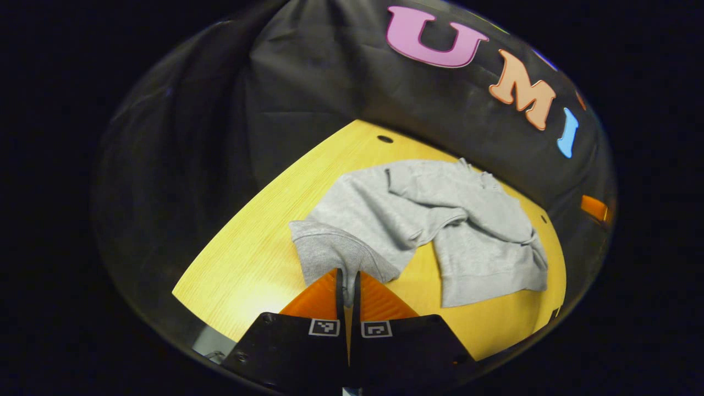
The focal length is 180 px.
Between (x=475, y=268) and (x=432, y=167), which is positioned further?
(x=432, y=167)

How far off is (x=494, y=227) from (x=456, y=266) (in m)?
0.149

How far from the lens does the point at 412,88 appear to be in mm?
426

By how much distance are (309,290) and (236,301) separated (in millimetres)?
108

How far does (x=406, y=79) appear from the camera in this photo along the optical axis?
40.6 centimetres

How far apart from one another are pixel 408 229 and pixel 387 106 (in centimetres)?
49.9

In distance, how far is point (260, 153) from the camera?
59.0 centimetres

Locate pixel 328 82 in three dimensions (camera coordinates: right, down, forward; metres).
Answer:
(-0.078, -0.449, 0.451)

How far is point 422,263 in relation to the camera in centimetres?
22.1

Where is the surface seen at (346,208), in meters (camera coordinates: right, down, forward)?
(-0.009, 0.012, 0.264)

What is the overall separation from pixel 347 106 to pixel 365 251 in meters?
0.568

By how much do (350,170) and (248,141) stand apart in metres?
0.471

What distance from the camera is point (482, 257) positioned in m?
0.230

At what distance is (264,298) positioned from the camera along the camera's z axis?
0.463ft

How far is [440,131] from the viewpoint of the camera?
0.503 metres

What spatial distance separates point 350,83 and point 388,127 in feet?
0.747

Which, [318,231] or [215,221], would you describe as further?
[215,221]

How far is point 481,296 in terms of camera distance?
179 millimetres

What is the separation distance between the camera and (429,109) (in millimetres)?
460

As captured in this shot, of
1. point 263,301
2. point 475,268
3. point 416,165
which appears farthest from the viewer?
point 416,165

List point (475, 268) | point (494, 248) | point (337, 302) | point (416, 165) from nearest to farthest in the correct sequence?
point (337, 302) → point (475, 268) → point (494, 248) → point (416, 165)

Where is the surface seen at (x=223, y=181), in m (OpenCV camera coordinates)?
(-0.453, -0.083, 0.495)

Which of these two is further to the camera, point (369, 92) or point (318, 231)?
point (369, 92)
